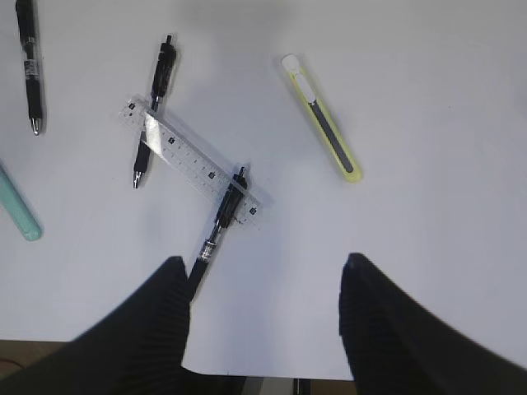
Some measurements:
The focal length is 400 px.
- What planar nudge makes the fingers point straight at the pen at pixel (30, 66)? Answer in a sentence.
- To face the pen at pixel (30, 66) head-on, the hand should translate 21.8 cm to the left and 1.2 cm up.
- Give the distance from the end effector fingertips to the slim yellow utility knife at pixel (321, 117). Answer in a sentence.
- The gap between the jaw tips and the slim yellow utility knife at pixel (321, 117) is about 25.7 cm.
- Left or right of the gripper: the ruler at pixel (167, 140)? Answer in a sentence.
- Horizontally, the ruler at pixel (167, 140) is offset from the gripper to the left.
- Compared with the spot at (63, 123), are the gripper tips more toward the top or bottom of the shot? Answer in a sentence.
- The gripper tips are nearer the bottom of the shot than the spot at (63, 123).
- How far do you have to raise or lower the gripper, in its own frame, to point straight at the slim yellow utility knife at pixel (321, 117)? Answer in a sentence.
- The up/down offset of the slim yellow utility knife at pixel (321, 117) from the tool axis, in the end effector's frame, is 2.3 cm down.
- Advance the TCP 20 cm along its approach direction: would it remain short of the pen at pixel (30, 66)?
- Yes.
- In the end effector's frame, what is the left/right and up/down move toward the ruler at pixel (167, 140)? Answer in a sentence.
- The in-plane displacement from the gripper axis to the ruler at pixel (167, 140) amounts to 8.1 cm to the left and 4.6 cm down.
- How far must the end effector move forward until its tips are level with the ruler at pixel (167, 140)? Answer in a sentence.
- Only counting the approach direction, the ruler at pixel (167, 140) is forward of the fingertip plane by 25.8 cm.
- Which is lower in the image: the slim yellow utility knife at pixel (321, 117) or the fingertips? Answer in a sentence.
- The fingertips are lower in the image.
